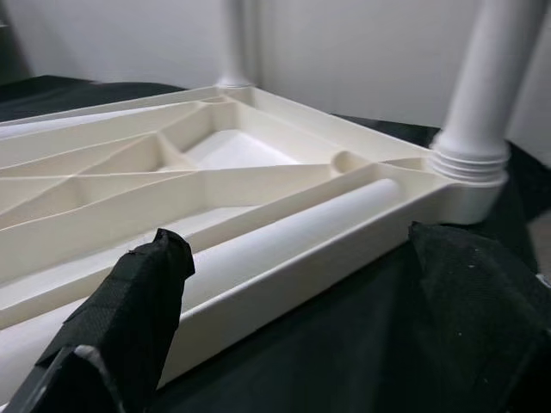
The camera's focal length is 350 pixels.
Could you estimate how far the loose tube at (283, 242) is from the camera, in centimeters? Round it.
Roughly 20 centimeters

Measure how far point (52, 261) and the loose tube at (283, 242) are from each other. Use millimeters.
Roughly 149 millimeters

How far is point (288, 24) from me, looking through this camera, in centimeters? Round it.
Roughly 52 centimeters

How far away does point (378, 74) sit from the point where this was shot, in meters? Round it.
Roughly 0.51 meters

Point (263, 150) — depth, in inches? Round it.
Roughly 15 inches

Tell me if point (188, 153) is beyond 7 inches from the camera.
Yes

